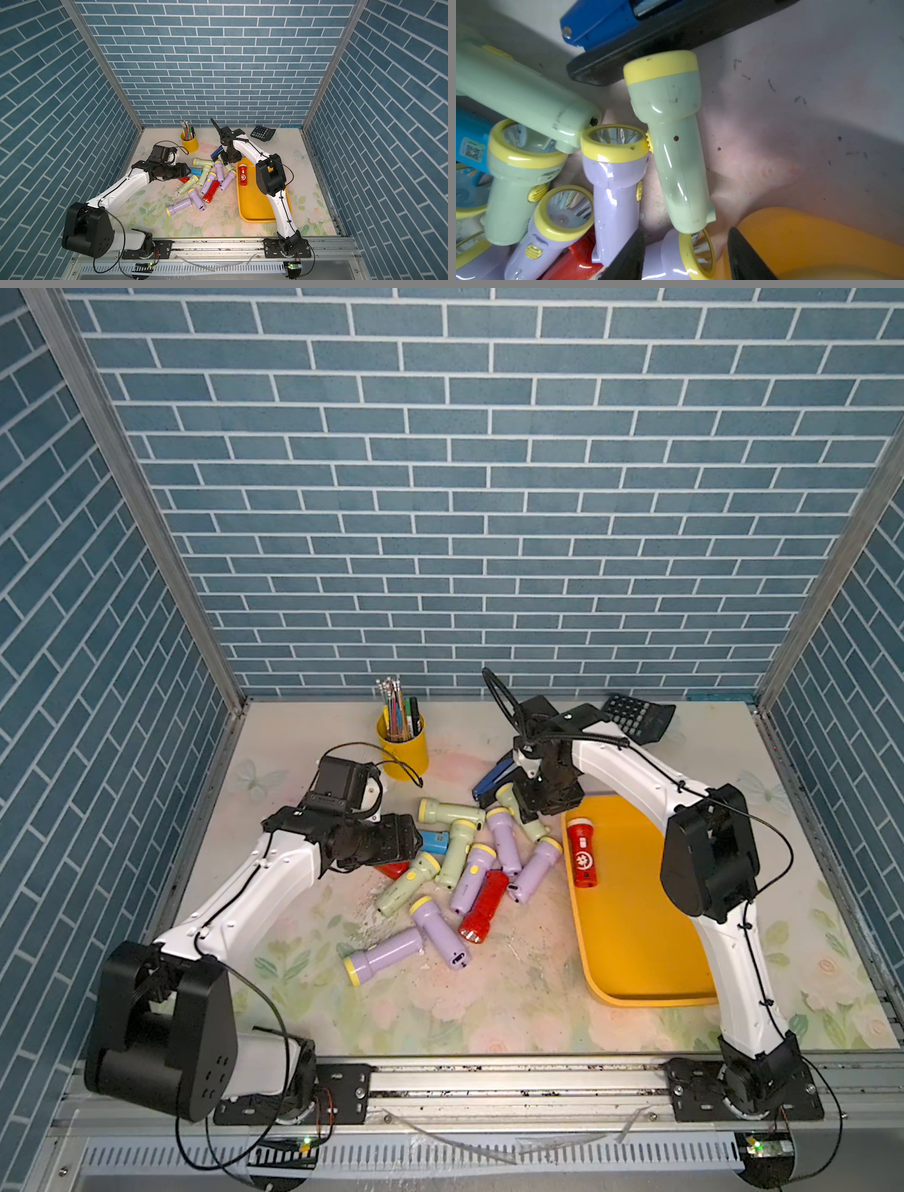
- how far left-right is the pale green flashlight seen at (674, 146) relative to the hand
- 0.5 cm left
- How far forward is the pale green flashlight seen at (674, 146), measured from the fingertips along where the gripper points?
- 2.4 cm
